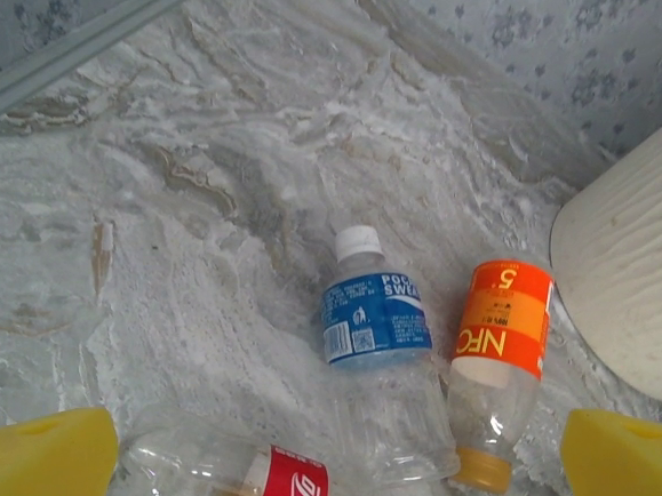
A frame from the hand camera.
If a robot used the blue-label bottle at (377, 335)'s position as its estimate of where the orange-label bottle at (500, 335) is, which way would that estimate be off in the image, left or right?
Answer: left
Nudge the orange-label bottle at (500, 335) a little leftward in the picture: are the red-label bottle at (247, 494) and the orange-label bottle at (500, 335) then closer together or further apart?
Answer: closer together
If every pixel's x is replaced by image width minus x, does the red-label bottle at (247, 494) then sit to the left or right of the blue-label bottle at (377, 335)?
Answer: right
